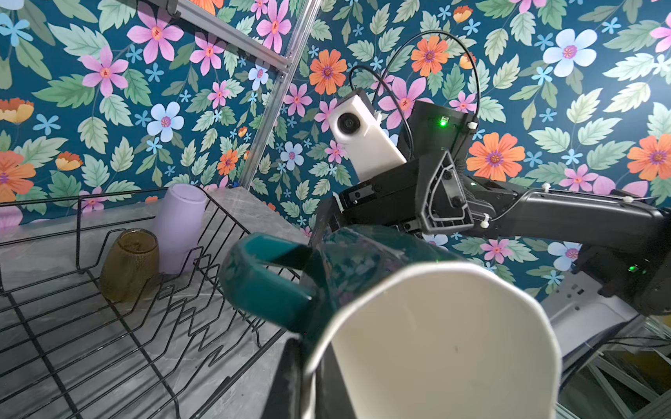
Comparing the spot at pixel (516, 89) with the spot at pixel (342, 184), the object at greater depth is the spot at pixel (342, 184).
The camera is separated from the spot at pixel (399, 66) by 71.8 cm.
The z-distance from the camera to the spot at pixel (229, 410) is 34.4 cm.
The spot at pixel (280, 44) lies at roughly 73.0 cm from the camera.
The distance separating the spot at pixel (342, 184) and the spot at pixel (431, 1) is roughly 49.4 cm.
